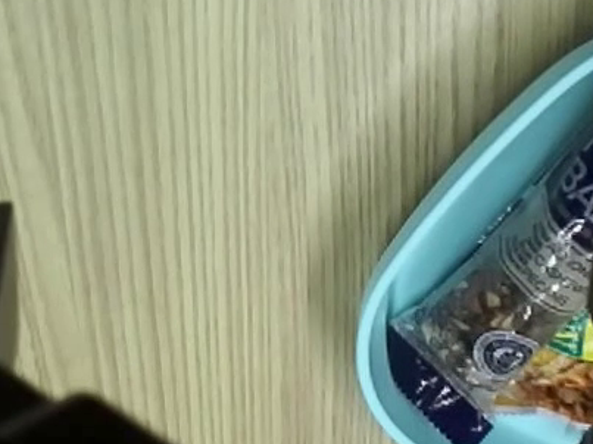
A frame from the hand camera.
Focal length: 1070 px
Depth of pixel (x=155, y=403) from the viewer? Round it. Answer: Roughly 40 cm.
What is the distance between pixel (x=66, y=19) and pixel (x=155, y=403), measured point to point? Round it. Answer: Roughly 15 cm.
depth from camera for pixel (x=62, y=352)
Round it. Answer: Roughly 38 cm.
From this vantage point, how far off is pixel (x=222, y=228)? Round it. Answer: Roughly 37 cm.
How far into the scene is pixel (x=66, y=19), counting from the camera? Round it. Answer: Roughly 32 cm.
How far into the scene is pixel (x=446, y=30), counting from the camera? Round it. Answer: Roughly 34 cm.
What is the direct line distance between pixel (x=131, y=109) and pixel (x=574, y=275)? Round it. Answer: Roughly 14 cm.
